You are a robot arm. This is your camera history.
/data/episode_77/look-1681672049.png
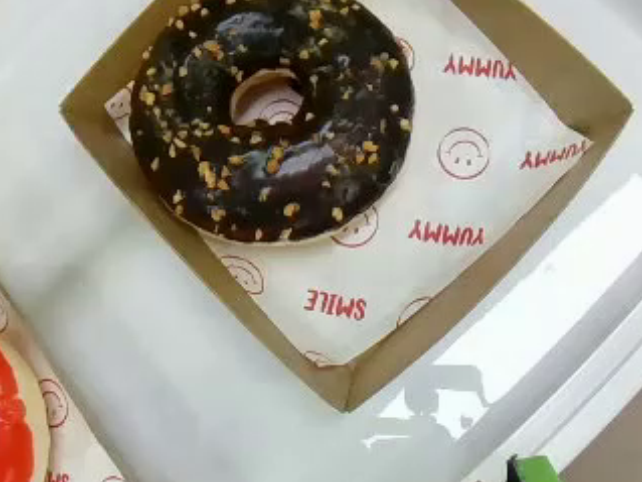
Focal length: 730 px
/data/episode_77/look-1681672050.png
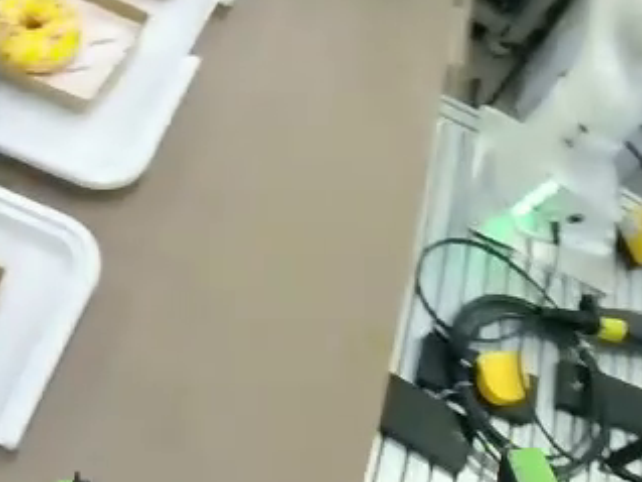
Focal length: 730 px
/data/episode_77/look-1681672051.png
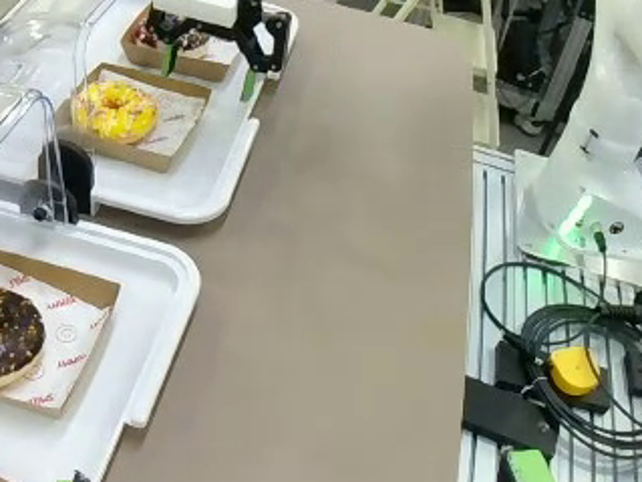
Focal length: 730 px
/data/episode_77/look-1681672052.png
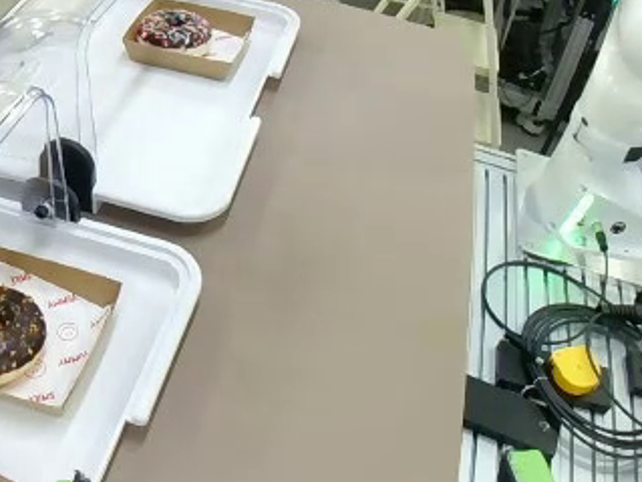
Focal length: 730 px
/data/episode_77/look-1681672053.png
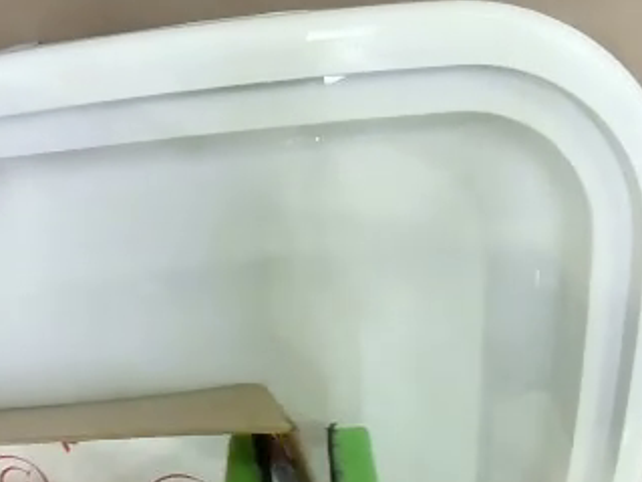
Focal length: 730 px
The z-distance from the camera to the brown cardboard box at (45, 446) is 16 cm.
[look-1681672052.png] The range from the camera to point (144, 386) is 53 cm.
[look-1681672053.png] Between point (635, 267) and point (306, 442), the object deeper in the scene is point (306, 442).
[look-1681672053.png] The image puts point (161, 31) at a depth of 11 cm.
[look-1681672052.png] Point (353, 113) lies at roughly 88 cm from the camera.
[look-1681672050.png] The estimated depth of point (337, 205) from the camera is 67 cm.
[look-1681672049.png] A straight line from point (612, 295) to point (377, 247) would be 8 cm long.
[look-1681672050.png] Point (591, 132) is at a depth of 82 cm.
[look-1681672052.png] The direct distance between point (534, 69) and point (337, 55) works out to 189 cm.
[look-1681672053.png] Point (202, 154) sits 14 cm from the camera.
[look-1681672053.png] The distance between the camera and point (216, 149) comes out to 14 cm.
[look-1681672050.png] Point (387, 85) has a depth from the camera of 78 cm.
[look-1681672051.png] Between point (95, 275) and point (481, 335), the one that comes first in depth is point (95, 275).
